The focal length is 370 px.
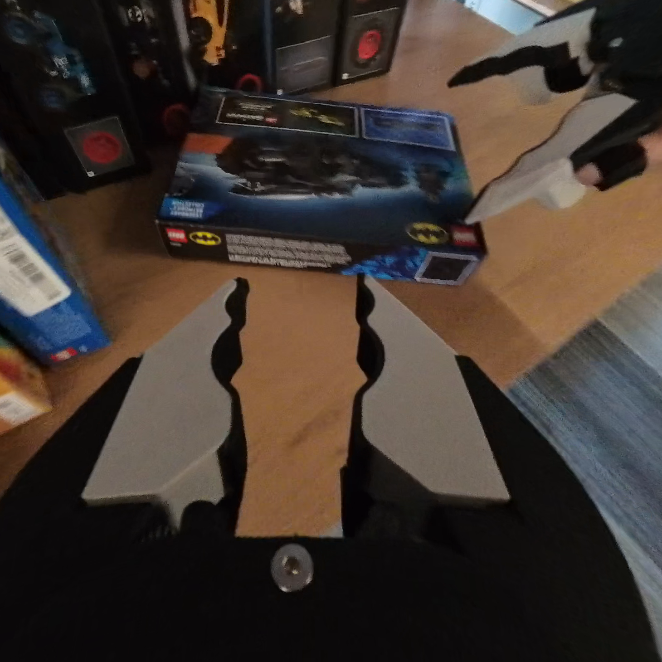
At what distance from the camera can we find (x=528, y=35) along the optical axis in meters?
0.265

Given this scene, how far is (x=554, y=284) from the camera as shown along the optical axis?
1.153 feet

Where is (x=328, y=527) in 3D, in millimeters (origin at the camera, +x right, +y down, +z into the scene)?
(-3, 121, 234)

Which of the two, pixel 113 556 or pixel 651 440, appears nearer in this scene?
pixel 113 556

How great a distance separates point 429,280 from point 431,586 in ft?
0.967

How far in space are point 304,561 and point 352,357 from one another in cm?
23.7

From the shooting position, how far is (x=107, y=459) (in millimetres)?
67

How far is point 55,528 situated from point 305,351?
0.756 feet

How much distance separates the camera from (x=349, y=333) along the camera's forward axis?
0.298 metres

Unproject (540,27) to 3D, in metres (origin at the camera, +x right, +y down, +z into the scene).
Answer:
(0.147, -0.216, 0.261)

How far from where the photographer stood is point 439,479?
6.8cm

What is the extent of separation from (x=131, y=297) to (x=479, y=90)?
1.678 ft

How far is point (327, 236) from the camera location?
280 millimetres

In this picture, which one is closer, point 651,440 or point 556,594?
point 556,594

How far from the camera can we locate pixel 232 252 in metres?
0.296

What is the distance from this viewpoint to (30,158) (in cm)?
28.2

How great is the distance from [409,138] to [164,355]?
1.119 feet

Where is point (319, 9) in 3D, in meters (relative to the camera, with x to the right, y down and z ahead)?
(-0.013, -0.344, 0.374)

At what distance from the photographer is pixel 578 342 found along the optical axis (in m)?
1.152

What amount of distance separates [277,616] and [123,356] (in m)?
0.262
